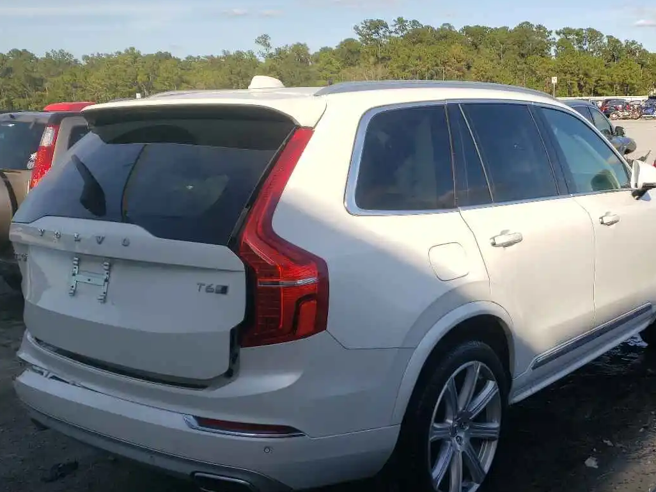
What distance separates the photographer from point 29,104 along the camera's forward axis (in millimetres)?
34078

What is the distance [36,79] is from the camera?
39.0 metres

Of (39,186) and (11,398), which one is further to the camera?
(11,398)

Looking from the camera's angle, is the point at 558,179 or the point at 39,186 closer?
the point at 39,186

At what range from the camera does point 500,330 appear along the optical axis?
374cm

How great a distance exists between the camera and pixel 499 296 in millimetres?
3602

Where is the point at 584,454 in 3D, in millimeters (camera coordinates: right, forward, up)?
(1415, 4230, -1147)

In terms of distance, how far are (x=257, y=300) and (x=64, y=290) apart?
3.44ft

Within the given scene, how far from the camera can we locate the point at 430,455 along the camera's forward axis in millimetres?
3338

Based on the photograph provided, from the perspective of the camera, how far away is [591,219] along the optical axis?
4.51 meters

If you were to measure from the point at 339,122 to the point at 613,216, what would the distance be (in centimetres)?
230

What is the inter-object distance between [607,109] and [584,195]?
59071 mm

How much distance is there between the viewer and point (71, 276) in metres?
3.33

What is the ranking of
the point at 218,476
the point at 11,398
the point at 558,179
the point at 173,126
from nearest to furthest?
the point at 218,476, the point at 173,126, the point at 558,179, the point at 11,398

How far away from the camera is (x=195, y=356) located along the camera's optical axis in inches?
113

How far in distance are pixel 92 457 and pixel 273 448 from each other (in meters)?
1.94

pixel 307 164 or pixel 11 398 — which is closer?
pixel 307 164

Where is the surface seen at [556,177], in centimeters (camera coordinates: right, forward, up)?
(129, 443, 39)

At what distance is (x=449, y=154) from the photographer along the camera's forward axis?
3725 millimetres

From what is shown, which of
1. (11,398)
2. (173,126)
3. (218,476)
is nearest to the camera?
(218,476)

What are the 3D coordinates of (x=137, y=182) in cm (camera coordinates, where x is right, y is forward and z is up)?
(-79, 331, 26)

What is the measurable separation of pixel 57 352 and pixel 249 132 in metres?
1.30

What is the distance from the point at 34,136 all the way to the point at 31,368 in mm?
4945
